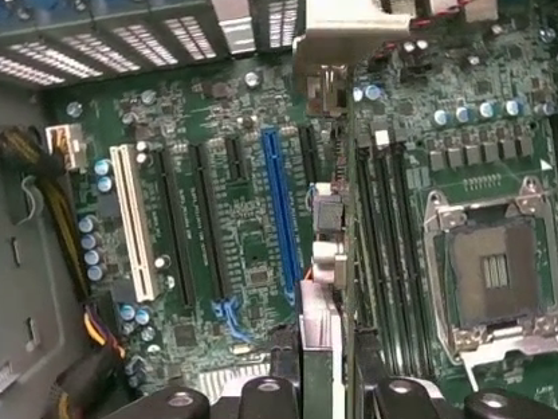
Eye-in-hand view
> distance camera the empty processor socket
(Unit: millimeters) Use a full sentence. It may not be in the frame, in which case answer 'N/A'.
The distance from the camera to the empty processor socket is 302 mm.
> Give a pixel on the gpu, and its distance along the optical axis in millimeters. It may not be in the frame, in which case answer 'N/A'.
x=319, y=329, 144 mm
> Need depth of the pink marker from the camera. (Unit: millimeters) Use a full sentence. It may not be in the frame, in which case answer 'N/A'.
N/A
